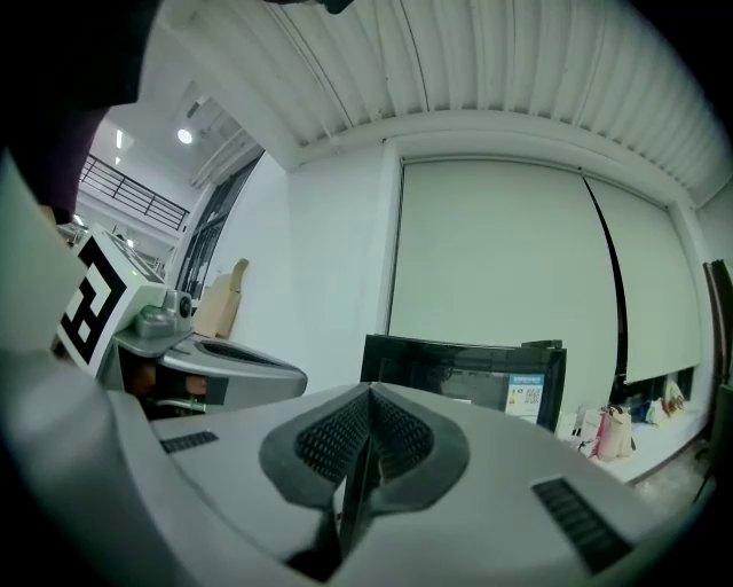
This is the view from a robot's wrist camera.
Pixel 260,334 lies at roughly 120 cm from the camera.
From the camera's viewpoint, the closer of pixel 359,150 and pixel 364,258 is pixel 364,258.
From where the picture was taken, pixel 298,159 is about 166 cm away.
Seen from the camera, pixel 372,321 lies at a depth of 94 cm.
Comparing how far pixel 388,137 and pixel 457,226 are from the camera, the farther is pixel 388,137.
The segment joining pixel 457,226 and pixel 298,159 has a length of 191 cm.
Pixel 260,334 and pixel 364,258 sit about 98 cm from each other.
